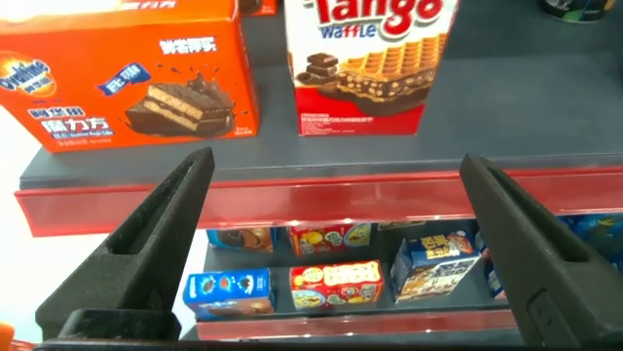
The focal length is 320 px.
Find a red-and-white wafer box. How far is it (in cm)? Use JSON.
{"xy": [365, 58], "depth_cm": 19.8}
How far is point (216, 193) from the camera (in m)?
0.229
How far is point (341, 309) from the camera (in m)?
0.505
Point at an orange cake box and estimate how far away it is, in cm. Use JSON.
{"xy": [128, 72], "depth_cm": 19.8}
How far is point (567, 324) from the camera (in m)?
0.072
